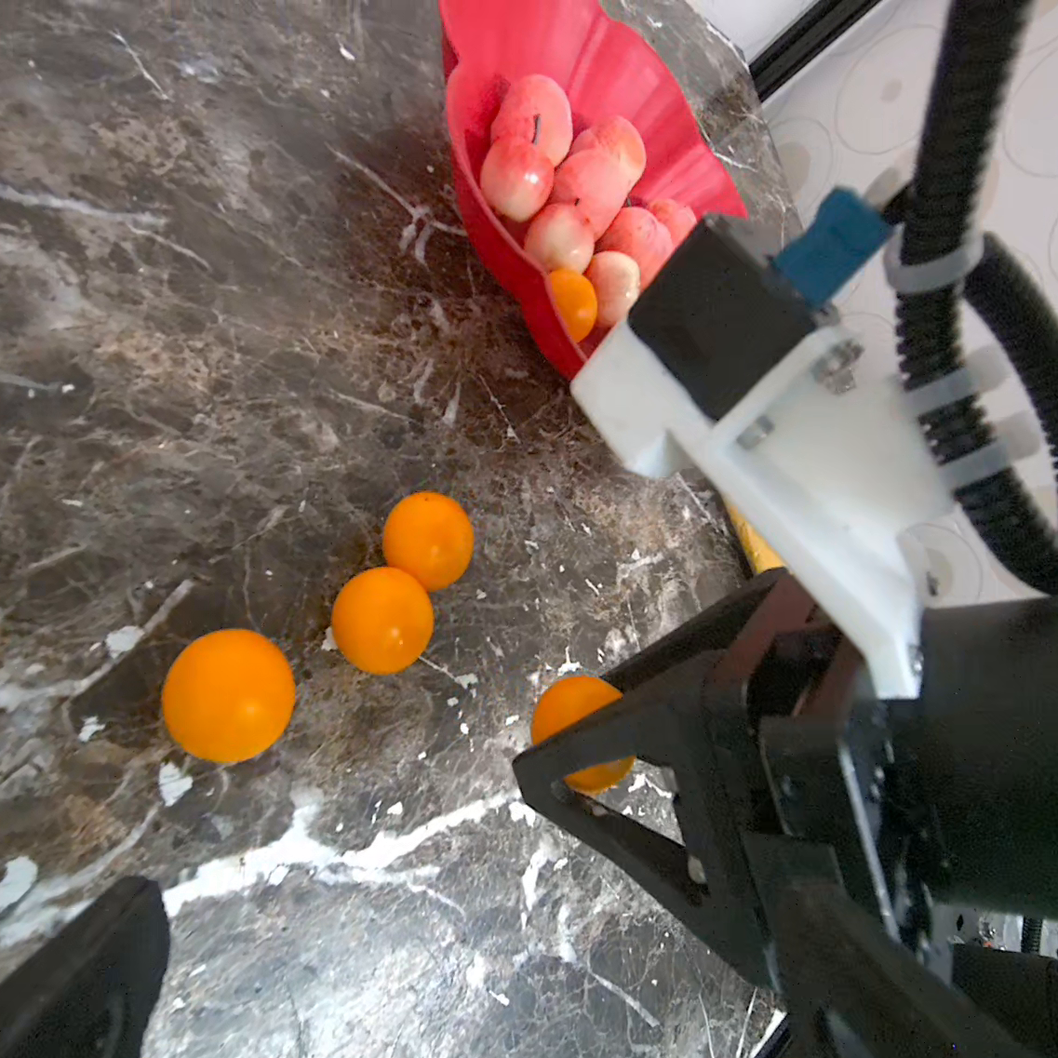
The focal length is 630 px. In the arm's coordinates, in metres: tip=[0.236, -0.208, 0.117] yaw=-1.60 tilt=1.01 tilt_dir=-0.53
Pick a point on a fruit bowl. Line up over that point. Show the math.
Fruit bowl: at (598, 57)
Spot straight below the gripper: (233, 868)
Error right in the picture ≈ 0.142 m
Error up in the picture ≈ 0.393 m
Picture right, in the arm's axes = (cos(yaw), sin(yaw)) = (cos(-1.60), sin(-1.60)) = (-0.029, -1.000)
Picture up, in the arm's axes = (-sin(yaw), cos(yaw)) = (1.000, -0.029)
Move = error right * picture right + error up * picture up = 0.142 * (-0.029, -1.000) + 0.393 * (1.000, -0.029) = (0.389, -0.153) m
New position = tip + move = (0.236, -0.208) + (0.389, -0.153) = (0.625, -0.361) m
Length of the move = sqrt(0.389^2 + (-0.153)^2) = 0.418 m
Lined up before moving (within 0.02 m)? 0.418 >= 0.02, so no
